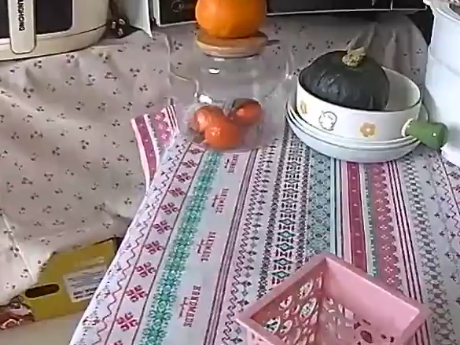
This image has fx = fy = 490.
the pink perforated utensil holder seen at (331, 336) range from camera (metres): 0.317
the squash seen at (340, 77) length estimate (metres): 0.103
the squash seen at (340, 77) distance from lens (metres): 0.517
